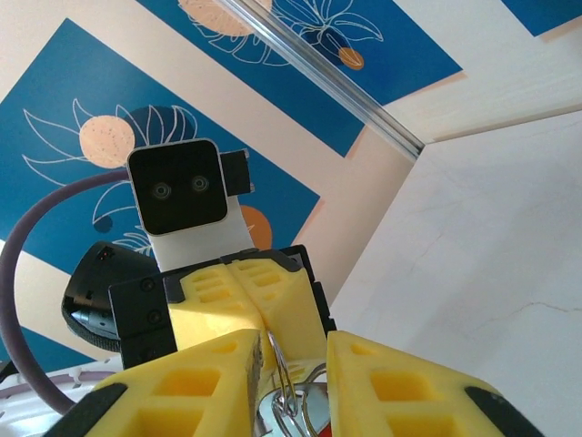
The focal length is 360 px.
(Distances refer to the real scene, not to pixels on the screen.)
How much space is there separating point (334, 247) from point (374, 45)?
433 mm

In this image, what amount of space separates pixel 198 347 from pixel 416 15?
0.614 m

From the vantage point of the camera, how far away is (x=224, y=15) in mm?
746

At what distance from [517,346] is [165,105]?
710 millimetres

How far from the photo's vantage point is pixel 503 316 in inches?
16.79

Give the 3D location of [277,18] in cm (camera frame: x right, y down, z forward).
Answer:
(-2.4, -42.1, 74.8)

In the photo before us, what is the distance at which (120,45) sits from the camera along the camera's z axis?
695mm

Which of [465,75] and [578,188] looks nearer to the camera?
[578,188]

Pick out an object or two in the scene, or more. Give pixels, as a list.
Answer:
- keys (271, 411)
- keyring (291, 393)

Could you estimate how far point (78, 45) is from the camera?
67.4 cm

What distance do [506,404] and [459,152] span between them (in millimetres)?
720

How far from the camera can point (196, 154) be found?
6.73 inches

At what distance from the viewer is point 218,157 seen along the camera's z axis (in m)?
0.175

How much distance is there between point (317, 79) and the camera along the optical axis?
31.62 inches

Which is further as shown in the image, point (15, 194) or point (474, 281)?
point (15, 194)

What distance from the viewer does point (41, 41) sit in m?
0.656

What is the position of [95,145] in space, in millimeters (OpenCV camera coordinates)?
(-378, -143, 691)

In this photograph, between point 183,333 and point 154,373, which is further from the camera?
point 183,333
